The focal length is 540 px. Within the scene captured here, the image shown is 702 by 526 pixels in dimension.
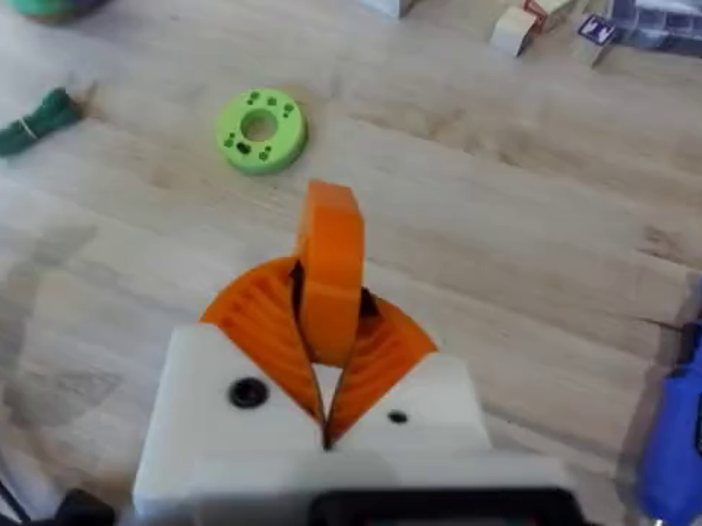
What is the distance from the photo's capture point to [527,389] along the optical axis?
1.475 ft

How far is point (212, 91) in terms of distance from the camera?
0.555 meters

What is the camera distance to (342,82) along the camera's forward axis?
1.808 feet

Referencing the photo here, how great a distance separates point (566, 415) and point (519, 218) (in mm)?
173

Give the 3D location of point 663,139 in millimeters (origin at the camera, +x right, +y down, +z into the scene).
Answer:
(290, -116, 516)

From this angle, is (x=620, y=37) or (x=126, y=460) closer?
(x=126, y=460)

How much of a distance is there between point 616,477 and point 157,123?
1.721ft

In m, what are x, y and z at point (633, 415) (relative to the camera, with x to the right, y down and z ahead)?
(0.223, 0.121, 0.440)

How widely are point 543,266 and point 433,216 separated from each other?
0.105 m

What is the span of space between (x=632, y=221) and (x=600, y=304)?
85mm

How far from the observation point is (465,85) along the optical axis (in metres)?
0.543

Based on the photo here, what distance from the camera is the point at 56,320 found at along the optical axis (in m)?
0.485

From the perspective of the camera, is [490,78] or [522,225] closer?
[522,225]

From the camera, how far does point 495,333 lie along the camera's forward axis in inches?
18.32

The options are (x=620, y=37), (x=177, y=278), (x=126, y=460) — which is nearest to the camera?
(x=126, y=460)

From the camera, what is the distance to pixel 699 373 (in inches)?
16.32

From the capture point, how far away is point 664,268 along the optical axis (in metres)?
0.477

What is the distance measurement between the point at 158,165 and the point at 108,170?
5.2 centimetres

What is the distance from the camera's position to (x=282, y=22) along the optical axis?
1.894ft

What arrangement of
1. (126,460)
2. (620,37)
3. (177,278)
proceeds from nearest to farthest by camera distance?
(126,460) → (177,278) → (620,37)

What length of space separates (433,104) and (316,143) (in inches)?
4.85

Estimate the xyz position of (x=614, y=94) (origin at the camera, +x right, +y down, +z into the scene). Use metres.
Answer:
(0.255, -0.164, 0.533)

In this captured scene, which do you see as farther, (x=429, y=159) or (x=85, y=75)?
(x=85, y=75)
